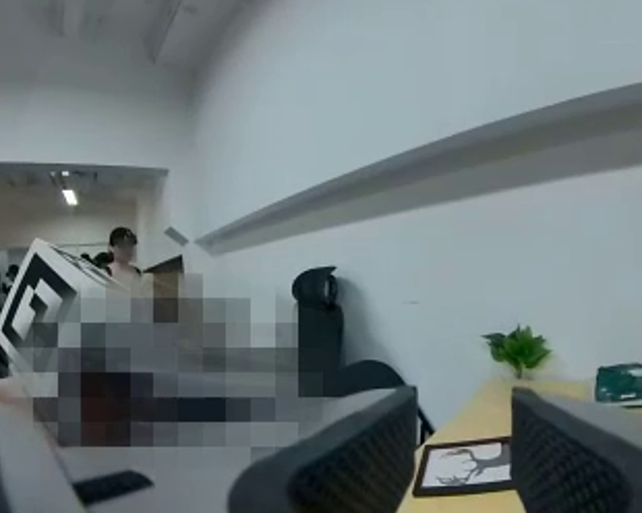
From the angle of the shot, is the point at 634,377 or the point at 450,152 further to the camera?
the point at 450,152

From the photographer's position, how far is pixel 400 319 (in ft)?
3.951

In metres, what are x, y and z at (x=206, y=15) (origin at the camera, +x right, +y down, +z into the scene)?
(-1.122, -1.921, 2.363)

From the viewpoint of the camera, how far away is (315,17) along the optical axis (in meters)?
1.344

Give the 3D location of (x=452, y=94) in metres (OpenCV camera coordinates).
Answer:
(0.337, -0.464, 0.757)

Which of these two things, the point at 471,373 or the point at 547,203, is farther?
the point at 471,373

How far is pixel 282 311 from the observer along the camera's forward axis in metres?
2.001

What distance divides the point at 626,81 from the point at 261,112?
1748 millimetres

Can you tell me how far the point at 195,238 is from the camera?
2986 mm

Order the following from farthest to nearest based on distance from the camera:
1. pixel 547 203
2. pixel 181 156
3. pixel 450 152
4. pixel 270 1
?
pixel 181 156 → pixel 270 1 → pixel 450 152 → pixel 547 203

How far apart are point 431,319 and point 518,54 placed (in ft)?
2.976

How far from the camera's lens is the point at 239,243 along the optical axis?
2495 mm

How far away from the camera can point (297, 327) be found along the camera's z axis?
1514 mm

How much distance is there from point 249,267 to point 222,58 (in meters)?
1.701

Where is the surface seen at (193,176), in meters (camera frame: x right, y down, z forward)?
(-1.204, -0.705, 3.023)

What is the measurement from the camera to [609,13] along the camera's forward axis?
377 mm

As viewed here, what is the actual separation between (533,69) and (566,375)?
0.870 meters

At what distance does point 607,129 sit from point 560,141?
13.8 cm

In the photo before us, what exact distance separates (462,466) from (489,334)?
0.478 m

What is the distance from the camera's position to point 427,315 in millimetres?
1090

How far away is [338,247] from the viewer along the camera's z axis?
1487 millimetres

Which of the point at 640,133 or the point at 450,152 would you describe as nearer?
the point at 640,133

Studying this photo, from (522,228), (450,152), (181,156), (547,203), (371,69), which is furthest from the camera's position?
(181,156)
